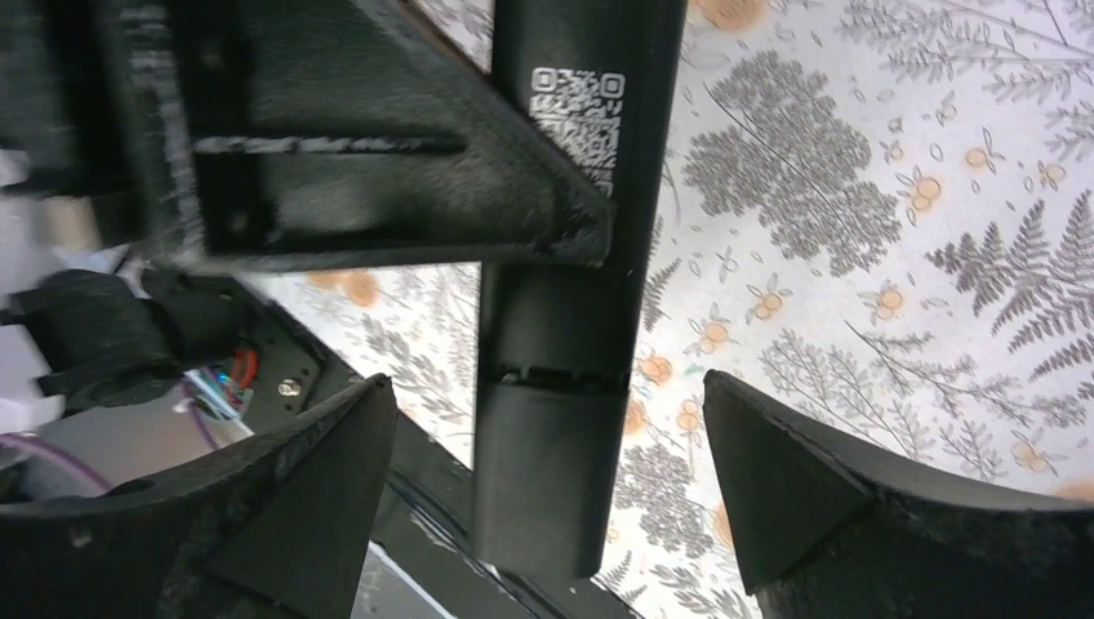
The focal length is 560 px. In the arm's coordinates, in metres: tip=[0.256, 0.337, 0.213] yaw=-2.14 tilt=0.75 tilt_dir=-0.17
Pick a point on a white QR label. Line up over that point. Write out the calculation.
White QR label: pixel (577, 101)
Spot straight below the gripper: (549, 384)
Error right in the picture ≈ 0.013 m
Error up in the picture ≈ 0.068 m
Picture right, in the arm's axes = (cos(yaw), sin(yaw)) = (cos(-2.14), sin(-2.14)) = (-0.539, -0.842)
Picture up, in the arm's axes = (-sin(yaw), cos(yaw)) = (0.842, -0.539)
Move = error right × picture right + error up × picture up = 0.013 × (-0.539, -0.842) + 0.068 × (0.842, -0.539) = (0.050, -0.048) m
New position = tip + move = (0.256, 0.337) + (0.050, -0.048) = (0.306, 0.289) m
Length of the move = √(0.050² + (-0.048)²) = 0.069 m
Lined up to begin with (within 0.02 m)? 0.069 ≥ 0.02, so no
